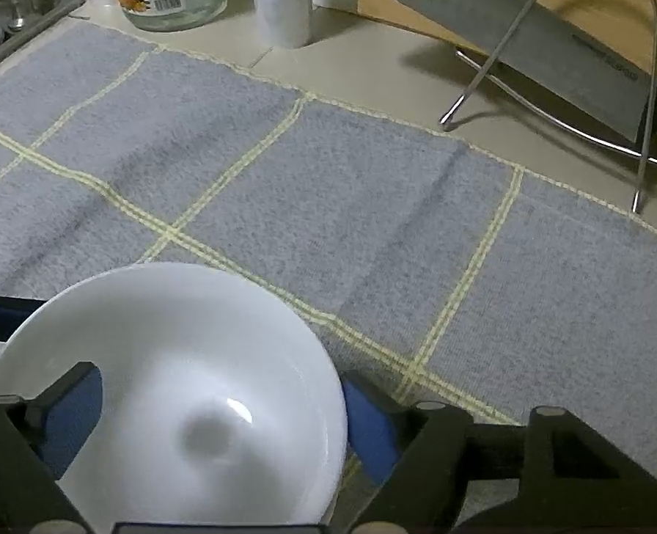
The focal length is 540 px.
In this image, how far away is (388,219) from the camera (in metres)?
0.307

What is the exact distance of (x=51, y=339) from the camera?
0.145 m

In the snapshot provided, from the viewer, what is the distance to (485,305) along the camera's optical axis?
276mm

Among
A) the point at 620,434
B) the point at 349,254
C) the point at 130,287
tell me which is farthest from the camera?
the point at 349,254

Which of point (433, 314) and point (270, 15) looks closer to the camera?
point (433, 314)

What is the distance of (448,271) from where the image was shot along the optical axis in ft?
0.946

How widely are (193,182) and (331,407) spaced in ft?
0.732

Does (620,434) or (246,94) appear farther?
(246,94)

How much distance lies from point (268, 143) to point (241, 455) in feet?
0.752

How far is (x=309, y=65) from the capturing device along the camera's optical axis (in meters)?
0.401

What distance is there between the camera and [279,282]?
28.2 centimetres

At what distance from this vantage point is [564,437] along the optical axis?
0.294 feet

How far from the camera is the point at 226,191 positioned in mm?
319

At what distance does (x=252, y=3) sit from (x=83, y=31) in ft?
0.532

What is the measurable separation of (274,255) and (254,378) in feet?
0.449

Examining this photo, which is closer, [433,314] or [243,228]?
[433,314]

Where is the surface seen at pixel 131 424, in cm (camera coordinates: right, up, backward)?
(-6.1, -5.1, -16.0)

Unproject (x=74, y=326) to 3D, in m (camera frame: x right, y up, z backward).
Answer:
(-0.075, -0.018, -0.149)

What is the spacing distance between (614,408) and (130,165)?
0.316 metres

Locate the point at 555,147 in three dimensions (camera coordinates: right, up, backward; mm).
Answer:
(161, 80, -351)

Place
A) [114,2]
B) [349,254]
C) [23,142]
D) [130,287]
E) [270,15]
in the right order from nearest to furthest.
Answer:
[130,287]
[349,254]
[23,142]
[270,15]
[114,2]

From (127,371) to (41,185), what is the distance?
0.220 metres

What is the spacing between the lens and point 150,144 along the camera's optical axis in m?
0.339
